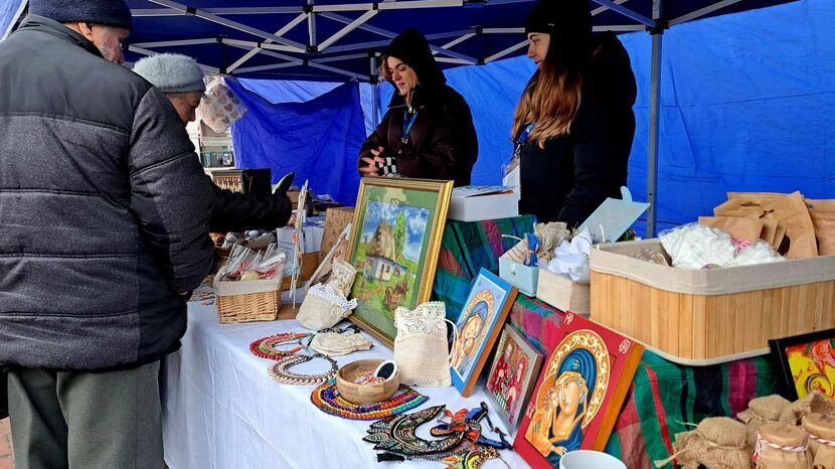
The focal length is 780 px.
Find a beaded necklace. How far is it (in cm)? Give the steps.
Position in the image: (364, 412)
Edge pixels: (310, 400), (426, 401)
Span in pixels = sqrt((426 - 310)^2 + (401 - 400)^2) = 116 px
Actual span ≈ 28.7 cm
Distance from the camera = focal length * actual span / span in pixels = 780 * 28.7 / 116 = 193.0 cm
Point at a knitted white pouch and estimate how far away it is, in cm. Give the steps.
Position in the image: (423, 345)
Edge pixels: (420, 304), (426, 385)
Span in pixels = sqrt((426 - 420)^2 + (385 - 304)^2) = 81 px
Actual span ≈ 21.5 cm
Distance from the camera = focal length * actual span / span in pixels = 780 * 21.5 / 81 = 207.0 cm
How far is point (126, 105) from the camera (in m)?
1.918
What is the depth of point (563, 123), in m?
2.774
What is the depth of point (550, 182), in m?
2.893
